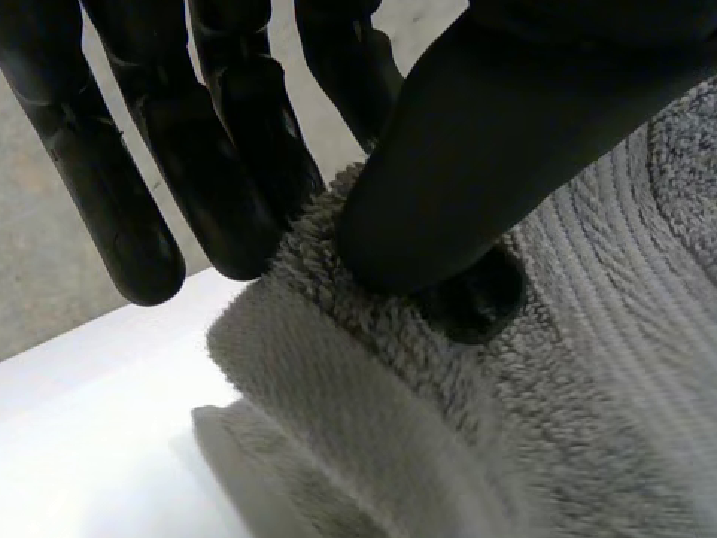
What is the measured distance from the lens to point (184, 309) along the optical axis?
0.52m

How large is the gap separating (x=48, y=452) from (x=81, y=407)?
47 millimetres

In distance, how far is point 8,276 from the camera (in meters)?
0.53

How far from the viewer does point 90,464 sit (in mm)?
327

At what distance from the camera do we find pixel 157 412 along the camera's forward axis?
0.36 m

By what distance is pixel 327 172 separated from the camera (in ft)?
2.17

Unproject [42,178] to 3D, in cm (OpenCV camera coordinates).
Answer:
(-29.5, -8.5, 52.5)

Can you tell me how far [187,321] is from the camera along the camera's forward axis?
0.49 meters

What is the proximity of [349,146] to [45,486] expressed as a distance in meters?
0.47

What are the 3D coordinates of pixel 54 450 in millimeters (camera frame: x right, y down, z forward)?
(-192, 115, 351)

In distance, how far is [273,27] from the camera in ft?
1.98

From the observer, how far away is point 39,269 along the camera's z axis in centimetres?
53.7

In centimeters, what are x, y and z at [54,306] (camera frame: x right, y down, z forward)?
(-29.7, 3.6, 54.9)

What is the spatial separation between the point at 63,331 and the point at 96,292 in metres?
0.05

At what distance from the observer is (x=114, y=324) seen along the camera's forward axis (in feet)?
1.75
